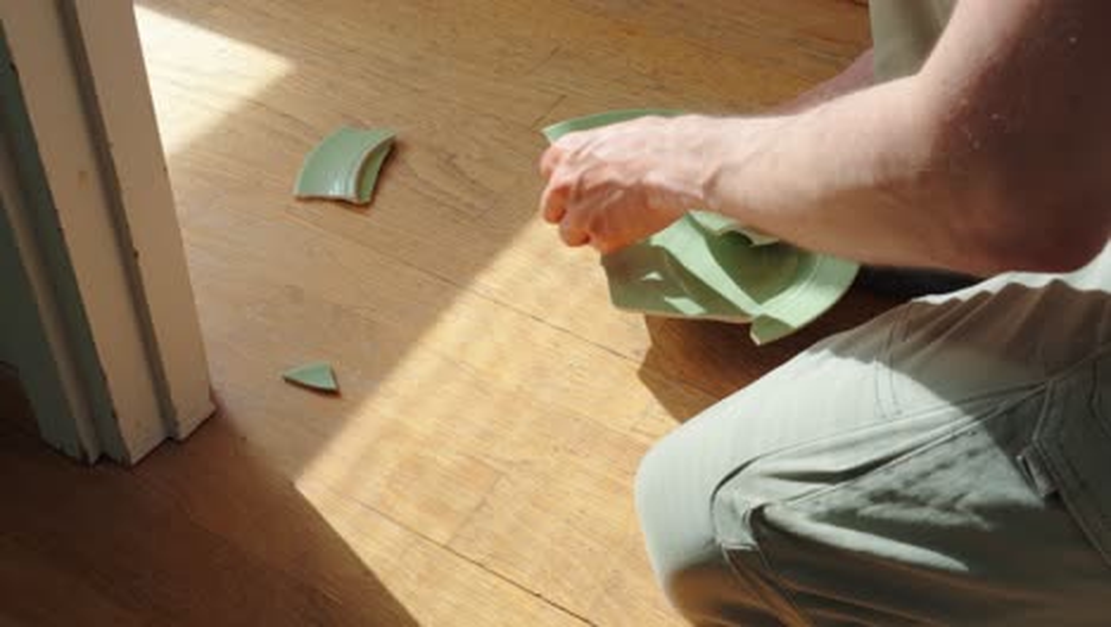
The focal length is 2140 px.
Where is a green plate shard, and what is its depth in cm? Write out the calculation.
Location: (718, 267)
Edges: (544, 134), (822, 312)
Apparent span = sqrt((822 - 544)^2 + (312 - 134)^2) = 330 px
Real span ≈ 21.8 cm
Distance = focal length * real span / apparent span = 2140 * 21.8 / 330 = 141.4 cm
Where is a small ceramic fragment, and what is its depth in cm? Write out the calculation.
Location: (345, 165)
Edges: (297, 195), (392, 136)
Apparent span = sqrt((392 - 297)^2 + (195 - 136)^2) = 112 px
Real span ≈ 8.1 cm
Distance = focal length * real span / apparent span = 2140 * 8.1 / 112 = 154.8 cm
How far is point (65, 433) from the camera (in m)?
1.31
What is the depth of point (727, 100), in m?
1.63
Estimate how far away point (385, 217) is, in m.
1.51
